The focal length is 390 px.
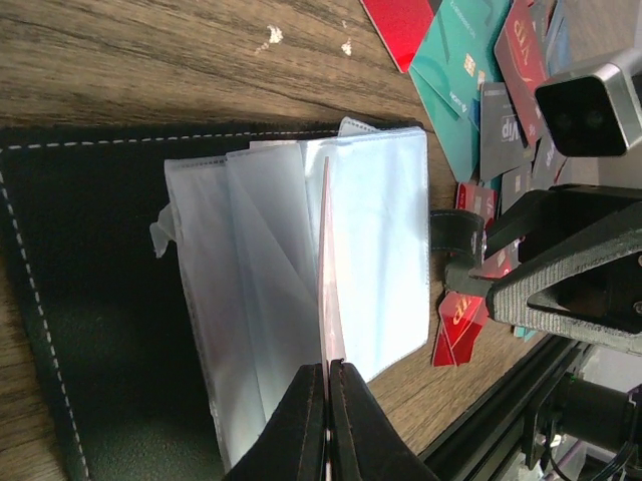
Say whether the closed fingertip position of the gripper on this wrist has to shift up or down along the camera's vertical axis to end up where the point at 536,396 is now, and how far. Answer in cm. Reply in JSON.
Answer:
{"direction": "down", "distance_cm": 11.5}

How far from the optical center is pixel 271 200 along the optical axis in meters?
0.110

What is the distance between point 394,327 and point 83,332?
11.4 centimetres

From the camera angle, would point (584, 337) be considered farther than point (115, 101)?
Yes

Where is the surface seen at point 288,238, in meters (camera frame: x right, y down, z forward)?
(-0.011, -0.001, 0.115)

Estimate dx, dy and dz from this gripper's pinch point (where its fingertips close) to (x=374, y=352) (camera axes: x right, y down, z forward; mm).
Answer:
(19, 8, 59)

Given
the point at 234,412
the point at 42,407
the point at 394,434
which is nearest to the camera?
the point at 394,434

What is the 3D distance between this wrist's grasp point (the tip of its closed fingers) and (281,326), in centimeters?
2.8

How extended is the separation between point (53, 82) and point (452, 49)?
0.172 m

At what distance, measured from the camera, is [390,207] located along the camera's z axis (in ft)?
0.491

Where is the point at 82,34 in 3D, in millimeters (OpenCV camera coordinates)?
(-51, -44, 82)

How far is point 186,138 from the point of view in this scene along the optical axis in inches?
3.93

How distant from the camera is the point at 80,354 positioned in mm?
87

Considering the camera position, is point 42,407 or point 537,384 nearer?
point 42,407

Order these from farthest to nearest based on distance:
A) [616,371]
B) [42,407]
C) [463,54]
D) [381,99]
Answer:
[616,371] > [463,54] > [381,99] > [42,407]

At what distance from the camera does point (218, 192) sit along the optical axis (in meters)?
0.102

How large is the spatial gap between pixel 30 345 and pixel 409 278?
0.429 ft

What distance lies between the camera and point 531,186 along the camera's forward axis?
293mm

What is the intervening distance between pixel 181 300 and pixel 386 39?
0.406 ft

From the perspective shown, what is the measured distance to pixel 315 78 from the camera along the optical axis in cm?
13.1

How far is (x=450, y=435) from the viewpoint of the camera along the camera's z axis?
0.274m

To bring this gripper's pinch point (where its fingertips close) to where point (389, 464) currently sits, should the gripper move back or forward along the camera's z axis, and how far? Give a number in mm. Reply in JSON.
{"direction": "back", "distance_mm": 42}

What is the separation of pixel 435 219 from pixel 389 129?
4.9 centimetres

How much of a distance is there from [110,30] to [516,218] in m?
0.194

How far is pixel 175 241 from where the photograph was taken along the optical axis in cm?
10.0

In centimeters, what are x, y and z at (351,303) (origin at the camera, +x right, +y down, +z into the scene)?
(0.9, 2.1, 14.0)

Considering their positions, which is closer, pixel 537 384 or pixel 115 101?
pixel 115 101
